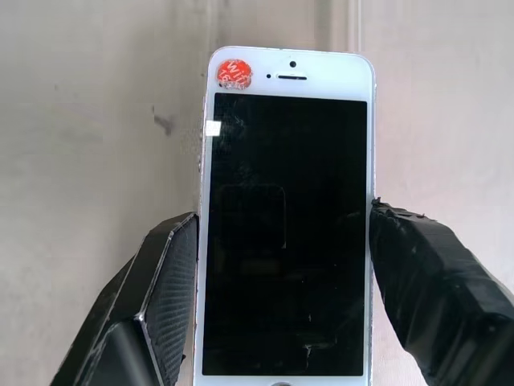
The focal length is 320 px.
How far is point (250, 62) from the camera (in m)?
0.102
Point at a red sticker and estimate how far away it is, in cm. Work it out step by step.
Pixel: (234, 71)
Endpoints: (216, 71), (252, 76)
Span in the image = √((252 − 216)² + (76 − 71)²) = 36 px
Real span ≈ 1.1 cm
Depth = focal length × real span / span in the image = 320 × 1.1 / 36 = 9.8 cm
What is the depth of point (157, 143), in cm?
11.2
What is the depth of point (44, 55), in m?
0.110
